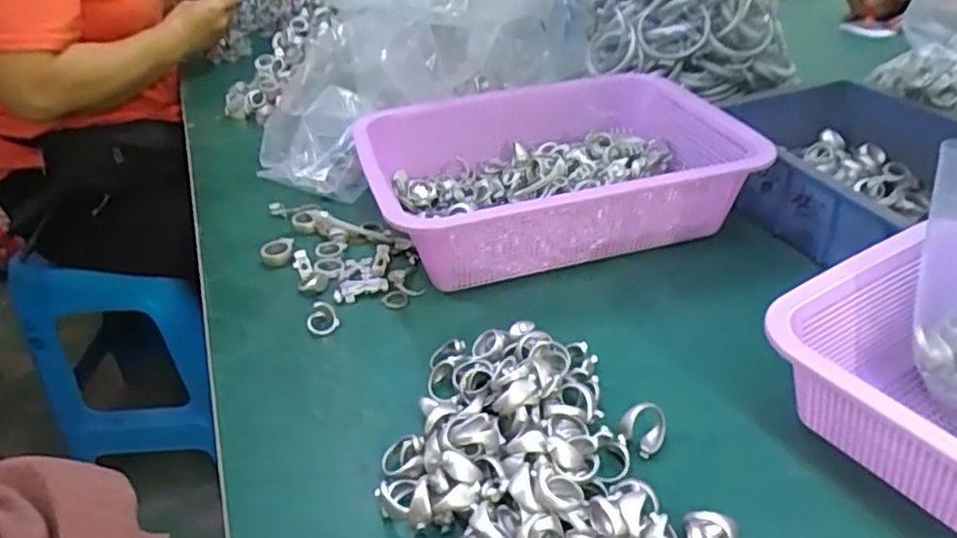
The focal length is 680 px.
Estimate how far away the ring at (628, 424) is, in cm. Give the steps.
Opposite edges: (626, 411), (660, 450)
Real size ≈ 2.9 cm
Size in pixels = √((660 - 626)² + (450 - 411)²) = 52 px
Distance = focal length · real size / size in pixels = 680 · 2.9 / 52 = 37.9 cm
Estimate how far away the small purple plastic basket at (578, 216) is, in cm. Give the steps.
Opposite edges: (382, 216), (763, 135)
Real size ≈ 33.2 cm
Size in pixels = √((763 - 382)² + (216 - 135)²) = 390 px
Distance = focal length · real size / size in pixels = 680 · 33.2 / 390 = 57.9 cm
